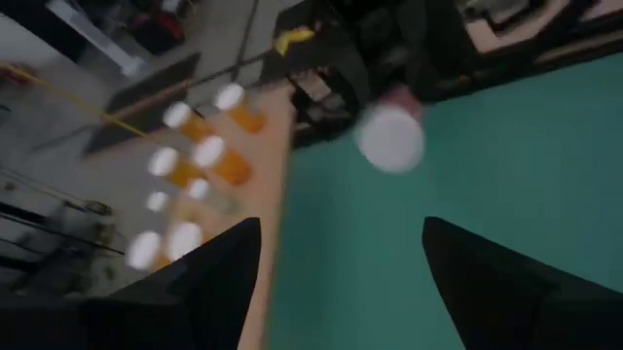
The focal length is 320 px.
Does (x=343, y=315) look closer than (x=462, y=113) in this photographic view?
Yes

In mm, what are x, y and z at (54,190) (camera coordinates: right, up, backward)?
(-2685, -126, -3230)

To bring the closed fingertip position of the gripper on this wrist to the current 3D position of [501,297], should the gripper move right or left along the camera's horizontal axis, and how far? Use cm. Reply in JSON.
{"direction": "right", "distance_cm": 3.1}

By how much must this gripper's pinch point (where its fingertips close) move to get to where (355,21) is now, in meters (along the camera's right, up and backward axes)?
(0.021, 0.136, -0.125)

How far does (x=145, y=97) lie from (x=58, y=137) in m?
1.648

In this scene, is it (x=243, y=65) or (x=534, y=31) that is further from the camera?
(x=243, y=65)

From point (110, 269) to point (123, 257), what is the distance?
0.122 meters

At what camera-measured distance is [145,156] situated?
8.809 feet

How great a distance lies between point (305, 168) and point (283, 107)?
0.509ft

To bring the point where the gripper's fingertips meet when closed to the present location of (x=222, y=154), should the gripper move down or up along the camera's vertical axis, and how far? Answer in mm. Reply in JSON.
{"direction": "up", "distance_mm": 49}

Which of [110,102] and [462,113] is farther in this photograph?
[110,102]

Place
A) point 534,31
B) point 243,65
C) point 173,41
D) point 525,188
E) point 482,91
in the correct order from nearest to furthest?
point 525,188
point 534,31
point 482,91
point 243,65
point 173,41

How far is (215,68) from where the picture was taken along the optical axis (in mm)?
2805

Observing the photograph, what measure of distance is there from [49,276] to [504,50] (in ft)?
10.626

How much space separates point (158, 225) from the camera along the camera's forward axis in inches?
84.60

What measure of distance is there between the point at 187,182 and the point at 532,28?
55.6 cm

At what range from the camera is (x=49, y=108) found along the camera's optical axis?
15.074 ft

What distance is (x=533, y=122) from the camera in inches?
17.25

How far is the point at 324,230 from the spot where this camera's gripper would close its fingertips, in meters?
0.416

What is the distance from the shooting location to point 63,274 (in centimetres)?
238.4

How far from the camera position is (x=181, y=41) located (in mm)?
3527

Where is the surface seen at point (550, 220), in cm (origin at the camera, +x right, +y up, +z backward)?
(28.4, -5.1, -37.6)

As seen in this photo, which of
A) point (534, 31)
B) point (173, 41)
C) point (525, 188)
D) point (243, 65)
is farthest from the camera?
point (173, 41)

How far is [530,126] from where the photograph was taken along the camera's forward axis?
0.438m

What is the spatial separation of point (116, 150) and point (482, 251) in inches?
138.80

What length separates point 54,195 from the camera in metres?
3.043

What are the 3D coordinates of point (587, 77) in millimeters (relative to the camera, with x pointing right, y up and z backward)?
(377, 139, -430)
